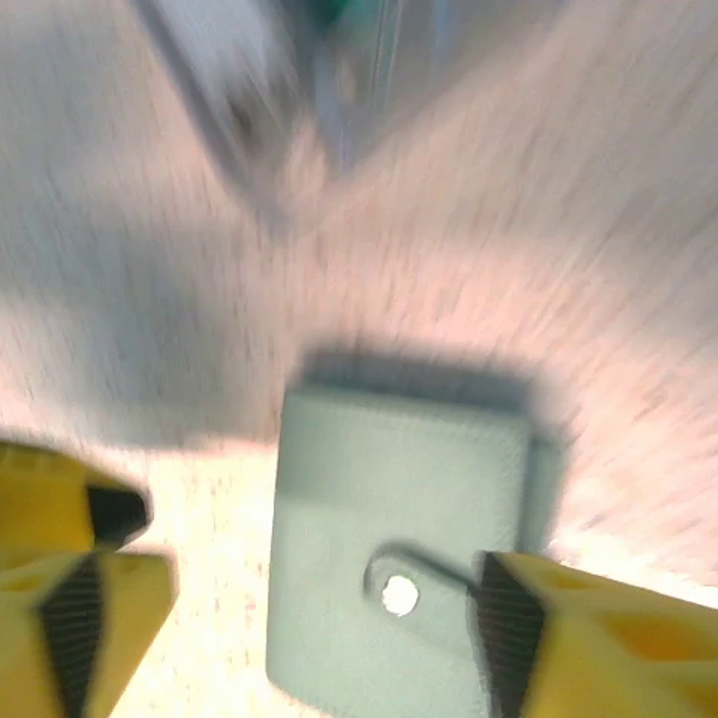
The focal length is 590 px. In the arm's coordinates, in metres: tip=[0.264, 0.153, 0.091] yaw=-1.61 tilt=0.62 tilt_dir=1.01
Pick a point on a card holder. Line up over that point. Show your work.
Card holder: pixel (400, 554)
Where the gripper would land: (445, 447)
Error right in the image: about -0.012 m
Error up in the image: about -0.034 m
Image right, in the arm's axes = (cos(yaw), sin(yaw)) = (cos(-1.61), sin(-1.61)) = (-0.039, -0.999)
Image up, in the arm's axes = (-sin(yaw), cos(yaw)) = (0.999, -0.039)
Move = error right * image right + error up * image up = -0.012 * (-0.039, -0.999) + (-0.034) * (0.999, -0.039) = (-0.033, 0.013) m
New position = tip + move = (0.264, 0.153) + (-0.033, 0.013) = (0.231, 0.166) m
Distance to move = sqrt((-0.033)^2 + 0.013^2) = 0.035 m
Lined up already (within 0.02 m)? 0.035 >= 0.02, so no
